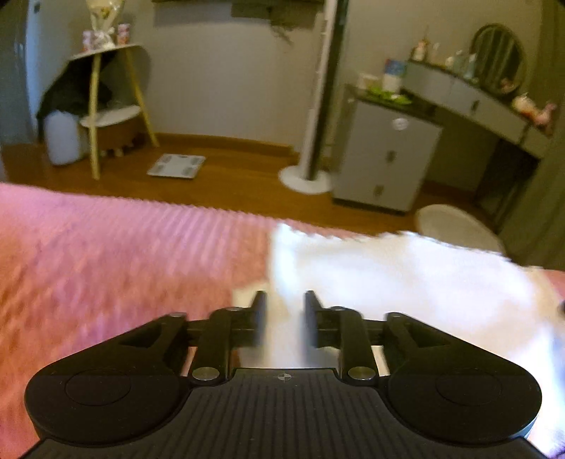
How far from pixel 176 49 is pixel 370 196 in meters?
1.37

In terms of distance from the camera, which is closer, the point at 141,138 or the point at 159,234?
the point at 159,234

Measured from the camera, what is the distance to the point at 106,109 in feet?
4.03

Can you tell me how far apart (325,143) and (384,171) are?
0.32m

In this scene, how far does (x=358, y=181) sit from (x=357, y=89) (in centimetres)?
44.5

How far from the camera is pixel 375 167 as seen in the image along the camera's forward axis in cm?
109.1

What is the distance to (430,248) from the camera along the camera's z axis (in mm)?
247

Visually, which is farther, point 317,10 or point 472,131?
point 472,131

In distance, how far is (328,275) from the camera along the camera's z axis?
202 mm

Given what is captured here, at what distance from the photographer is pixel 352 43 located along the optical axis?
1039 mm

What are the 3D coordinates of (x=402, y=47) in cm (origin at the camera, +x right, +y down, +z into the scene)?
(59.3, -94.5, 99.5)

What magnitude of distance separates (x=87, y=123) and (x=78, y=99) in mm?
222

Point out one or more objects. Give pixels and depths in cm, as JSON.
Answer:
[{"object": "pink bedspread", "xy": [106, 254], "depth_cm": 21.1}]

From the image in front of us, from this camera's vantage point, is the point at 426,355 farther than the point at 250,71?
No

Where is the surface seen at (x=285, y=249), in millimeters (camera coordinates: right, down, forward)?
(0, 14, 229)

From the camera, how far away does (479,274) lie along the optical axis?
0.750 feet

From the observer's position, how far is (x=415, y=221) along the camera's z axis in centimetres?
123.7

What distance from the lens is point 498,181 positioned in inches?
49.91
